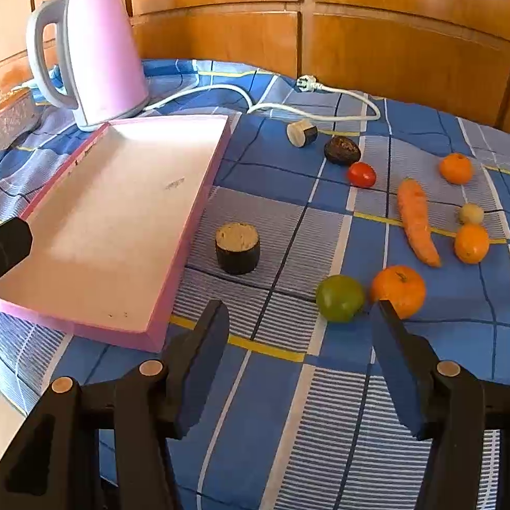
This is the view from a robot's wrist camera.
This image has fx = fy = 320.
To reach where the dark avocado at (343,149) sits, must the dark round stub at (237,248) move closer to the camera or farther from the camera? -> farther
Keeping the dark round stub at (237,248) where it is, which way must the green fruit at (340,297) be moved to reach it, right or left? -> left
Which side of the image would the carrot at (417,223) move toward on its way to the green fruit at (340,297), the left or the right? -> left
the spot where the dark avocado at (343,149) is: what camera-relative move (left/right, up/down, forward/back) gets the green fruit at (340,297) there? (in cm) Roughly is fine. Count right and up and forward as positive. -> 2, 13, 16
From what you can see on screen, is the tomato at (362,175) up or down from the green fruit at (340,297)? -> up
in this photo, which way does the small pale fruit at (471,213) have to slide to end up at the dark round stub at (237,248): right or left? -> left
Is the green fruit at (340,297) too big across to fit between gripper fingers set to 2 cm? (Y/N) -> Y
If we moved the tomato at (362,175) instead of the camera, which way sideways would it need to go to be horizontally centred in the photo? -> left
